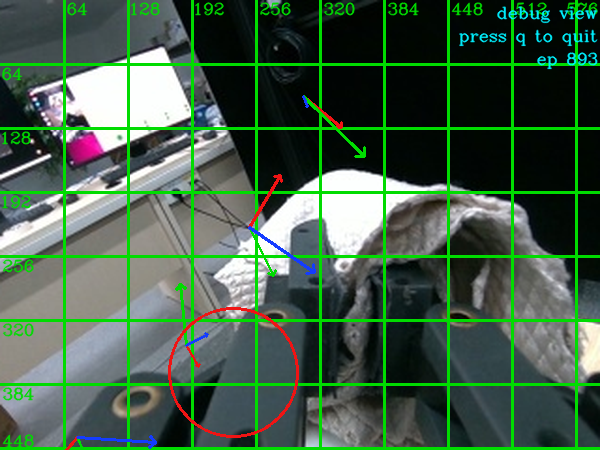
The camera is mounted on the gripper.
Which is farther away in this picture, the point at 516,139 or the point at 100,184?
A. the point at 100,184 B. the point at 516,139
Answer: A
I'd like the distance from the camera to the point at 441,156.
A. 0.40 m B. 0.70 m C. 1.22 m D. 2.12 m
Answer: C
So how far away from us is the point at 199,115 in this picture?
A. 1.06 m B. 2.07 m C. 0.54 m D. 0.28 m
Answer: B
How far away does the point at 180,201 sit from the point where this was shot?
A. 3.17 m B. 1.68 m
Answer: B
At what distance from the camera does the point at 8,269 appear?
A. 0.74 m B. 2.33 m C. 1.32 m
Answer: C
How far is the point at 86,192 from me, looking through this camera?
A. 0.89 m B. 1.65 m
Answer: B
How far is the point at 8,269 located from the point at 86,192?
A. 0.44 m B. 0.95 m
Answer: A
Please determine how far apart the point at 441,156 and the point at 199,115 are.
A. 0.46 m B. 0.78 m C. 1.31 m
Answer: C
